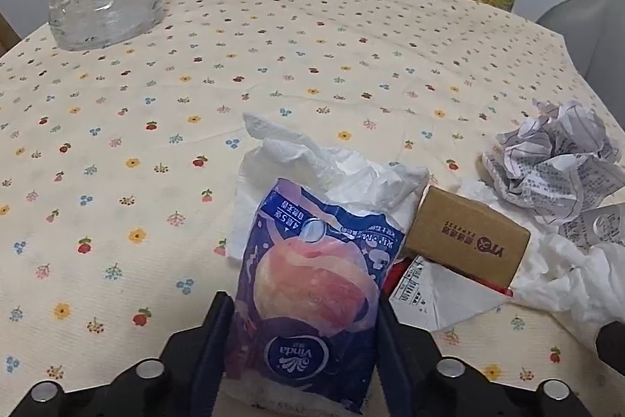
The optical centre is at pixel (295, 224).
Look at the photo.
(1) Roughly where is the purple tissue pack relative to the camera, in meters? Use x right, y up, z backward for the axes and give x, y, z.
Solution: (0.004, -0.025, -0.102)
